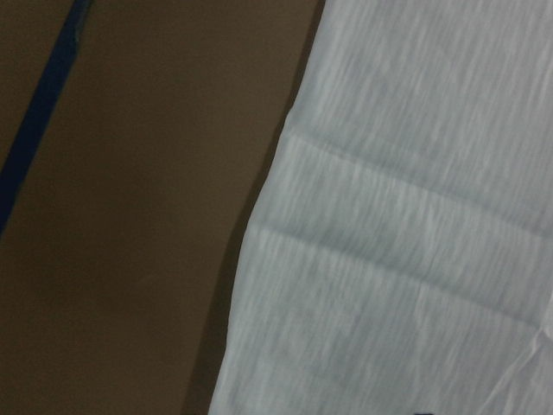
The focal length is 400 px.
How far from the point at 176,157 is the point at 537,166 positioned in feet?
0.565

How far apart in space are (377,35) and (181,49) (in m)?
0.091

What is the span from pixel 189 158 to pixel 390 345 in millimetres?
123

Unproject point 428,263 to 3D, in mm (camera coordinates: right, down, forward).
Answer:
(70, 25, 186)

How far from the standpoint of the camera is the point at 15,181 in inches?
6.54

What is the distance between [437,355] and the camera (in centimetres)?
18.5

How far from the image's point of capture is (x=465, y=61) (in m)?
0.194

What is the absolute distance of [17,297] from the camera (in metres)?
0.165

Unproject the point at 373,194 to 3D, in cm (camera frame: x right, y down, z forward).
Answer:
(4.5, -0.7, 18.5)

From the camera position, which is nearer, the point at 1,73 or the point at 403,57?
the point at 1,73

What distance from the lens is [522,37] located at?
0.650ft

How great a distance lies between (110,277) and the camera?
0.169 metres

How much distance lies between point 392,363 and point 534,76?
0.156m

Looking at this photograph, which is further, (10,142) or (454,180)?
(454,180)

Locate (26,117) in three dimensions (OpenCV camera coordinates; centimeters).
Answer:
(-10.5, -3.9, 16.7)

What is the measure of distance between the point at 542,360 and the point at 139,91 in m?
0.223

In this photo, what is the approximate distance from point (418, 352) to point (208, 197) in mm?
118

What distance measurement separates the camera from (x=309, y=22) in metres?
0.185

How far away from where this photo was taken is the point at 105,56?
0.173 m

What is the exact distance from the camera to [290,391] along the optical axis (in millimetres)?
177

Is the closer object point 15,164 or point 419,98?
point 15,164
